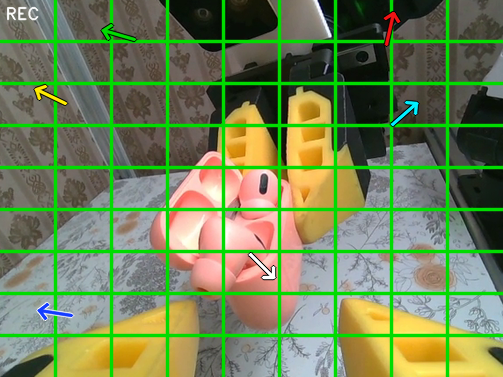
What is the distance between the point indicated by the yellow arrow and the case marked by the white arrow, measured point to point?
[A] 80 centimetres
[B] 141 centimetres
A
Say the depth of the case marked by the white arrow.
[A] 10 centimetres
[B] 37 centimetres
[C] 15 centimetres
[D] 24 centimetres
A
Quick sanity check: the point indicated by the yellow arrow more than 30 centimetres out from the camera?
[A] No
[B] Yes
B
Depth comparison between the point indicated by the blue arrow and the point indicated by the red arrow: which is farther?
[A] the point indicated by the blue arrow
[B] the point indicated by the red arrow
A
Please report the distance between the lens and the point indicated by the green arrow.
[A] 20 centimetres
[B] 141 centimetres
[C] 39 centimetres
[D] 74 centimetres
D
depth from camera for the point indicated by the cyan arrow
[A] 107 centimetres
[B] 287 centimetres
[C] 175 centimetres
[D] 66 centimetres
D
